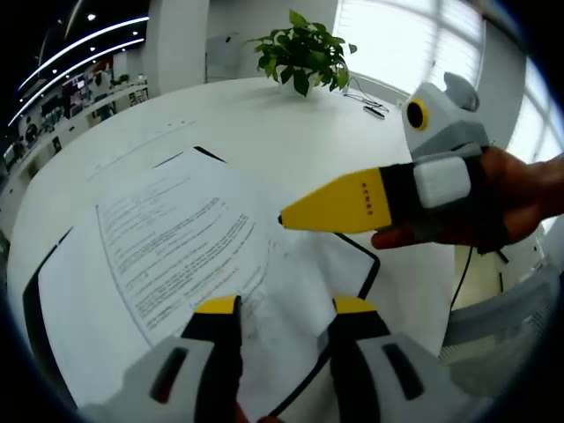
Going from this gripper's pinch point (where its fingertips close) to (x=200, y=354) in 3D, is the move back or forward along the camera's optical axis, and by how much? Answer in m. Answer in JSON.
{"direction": "back", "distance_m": 0.067}

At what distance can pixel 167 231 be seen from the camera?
0.511 feet

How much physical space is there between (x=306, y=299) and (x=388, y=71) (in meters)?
2.341

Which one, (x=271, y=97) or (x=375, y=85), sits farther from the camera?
(x=375, y=85)

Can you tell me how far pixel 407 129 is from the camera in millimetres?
132

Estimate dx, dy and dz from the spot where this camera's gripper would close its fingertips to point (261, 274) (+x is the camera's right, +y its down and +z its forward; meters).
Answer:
(-0.022, -0.008, 0.025)

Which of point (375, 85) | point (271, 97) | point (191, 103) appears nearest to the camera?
point (191, 103)

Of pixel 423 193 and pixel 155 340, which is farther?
pixel 155 340

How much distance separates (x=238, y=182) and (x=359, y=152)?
259 mm

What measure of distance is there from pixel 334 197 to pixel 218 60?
3503 mm

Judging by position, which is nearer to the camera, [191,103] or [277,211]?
[277,211]

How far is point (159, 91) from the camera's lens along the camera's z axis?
167.7 cm

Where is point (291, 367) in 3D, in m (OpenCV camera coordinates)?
(0.005, 0.106, 0.093)

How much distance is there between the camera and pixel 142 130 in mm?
337

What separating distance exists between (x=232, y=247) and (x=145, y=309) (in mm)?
97

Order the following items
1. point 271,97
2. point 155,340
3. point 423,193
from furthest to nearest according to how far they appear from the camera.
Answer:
point 271,97 → point 155,340 → point 423,193

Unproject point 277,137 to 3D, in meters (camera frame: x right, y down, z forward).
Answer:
(-0.013, -0.139, 0.333)

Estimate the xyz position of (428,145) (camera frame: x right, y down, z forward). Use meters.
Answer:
(0.118, -0.054, 0.111)

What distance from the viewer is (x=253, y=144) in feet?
0.994

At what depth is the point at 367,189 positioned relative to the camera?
81 millimetres

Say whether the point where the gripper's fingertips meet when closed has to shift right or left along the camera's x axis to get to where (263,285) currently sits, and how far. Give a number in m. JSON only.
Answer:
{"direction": "left", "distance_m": 0.019}

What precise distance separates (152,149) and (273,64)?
48.7cm

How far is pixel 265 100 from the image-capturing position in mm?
545

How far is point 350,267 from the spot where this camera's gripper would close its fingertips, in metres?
0.067

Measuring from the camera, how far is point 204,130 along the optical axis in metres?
0.334

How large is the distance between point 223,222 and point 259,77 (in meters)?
1.278

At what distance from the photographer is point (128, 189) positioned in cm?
18.5
